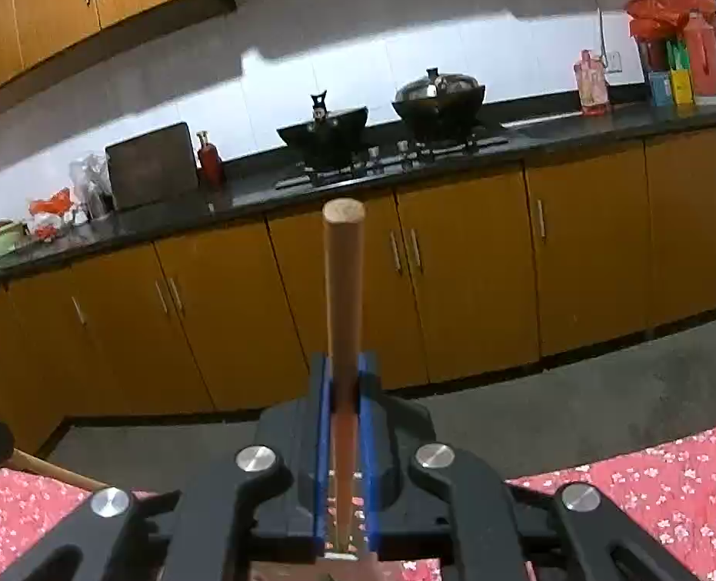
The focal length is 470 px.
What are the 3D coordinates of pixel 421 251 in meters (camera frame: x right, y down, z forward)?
(0.183, -0.110, 1.347)

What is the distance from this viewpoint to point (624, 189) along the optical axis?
4.078 ft

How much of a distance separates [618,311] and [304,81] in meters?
1.42

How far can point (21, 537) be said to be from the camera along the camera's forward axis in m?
0.39

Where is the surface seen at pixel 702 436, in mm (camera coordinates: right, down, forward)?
(341, 152, 361)

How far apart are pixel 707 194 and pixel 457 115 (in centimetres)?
89.7

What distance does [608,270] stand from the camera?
1.34m

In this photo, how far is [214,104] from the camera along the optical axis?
5.713 feet

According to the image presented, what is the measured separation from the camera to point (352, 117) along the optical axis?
1413 mm

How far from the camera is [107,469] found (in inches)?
57.00

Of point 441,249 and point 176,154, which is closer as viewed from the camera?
point 441,249

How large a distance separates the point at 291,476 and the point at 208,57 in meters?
1.95

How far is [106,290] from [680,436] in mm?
1832

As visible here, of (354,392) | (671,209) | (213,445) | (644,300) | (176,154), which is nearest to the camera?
(354,392)

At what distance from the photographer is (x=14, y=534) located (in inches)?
15.43

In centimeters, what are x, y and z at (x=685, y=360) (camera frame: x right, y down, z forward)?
(110.6, 25.9, 130.9)

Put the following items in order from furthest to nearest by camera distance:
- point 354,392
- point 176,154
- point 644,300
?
point 176,154 → point 644,300 → point 354,392

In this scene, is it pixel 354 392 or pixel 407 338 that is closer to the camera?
pixel 354 392

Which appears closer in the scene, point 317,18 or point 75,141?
point 317,18

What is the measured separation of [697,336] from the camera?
138.5 centimetres

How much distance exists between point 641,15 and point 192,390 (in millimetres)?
2262

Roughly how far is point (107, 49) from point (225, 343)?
1.28 meters

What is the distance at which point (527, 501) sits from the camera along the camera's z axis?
75 mm
